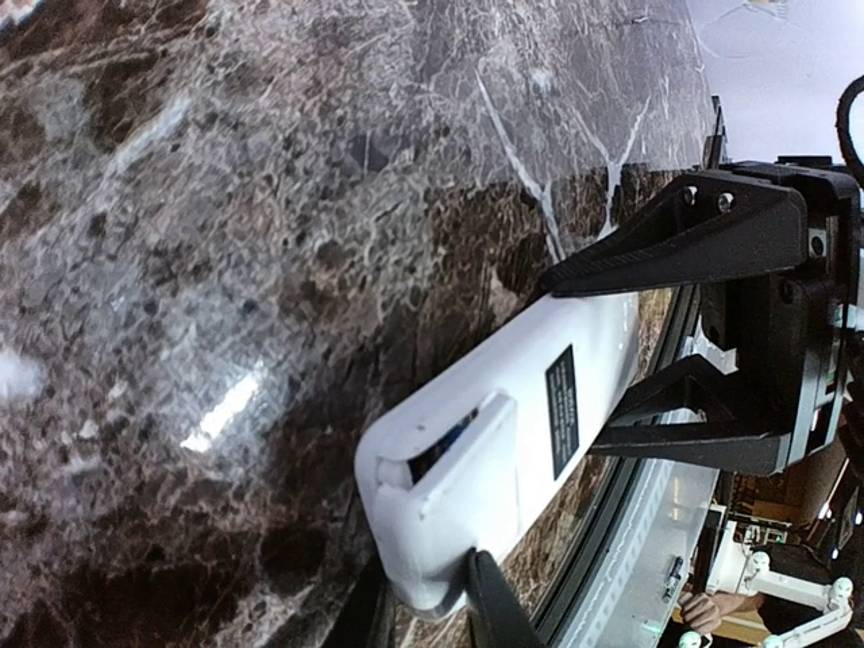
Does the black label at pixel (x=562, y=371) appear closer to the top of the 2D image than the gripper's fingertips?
Yes
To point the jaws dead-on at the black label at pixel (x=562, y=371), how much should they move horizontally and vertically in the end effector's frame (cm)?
3.5 cm to the right / 2.8 cm up
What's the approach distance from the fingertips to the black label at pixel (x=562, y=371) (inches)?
About 1.6 in
